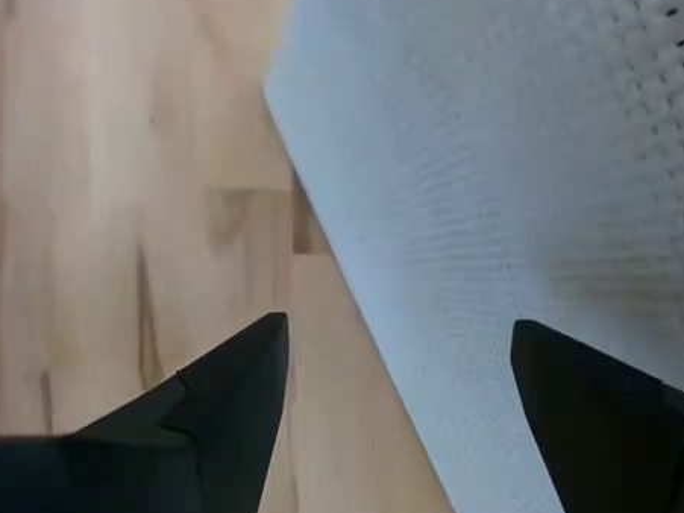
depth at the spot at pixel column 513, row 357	10.5 centimetres
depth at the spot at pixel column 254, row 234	23.9 centimetres
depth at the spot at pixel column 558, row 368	8.5 centimetres
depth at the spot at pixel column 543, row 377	8.9 centimetres
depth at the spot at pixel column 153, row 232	22.1 centimetres
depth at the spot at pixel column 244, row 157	24.0 centimetres
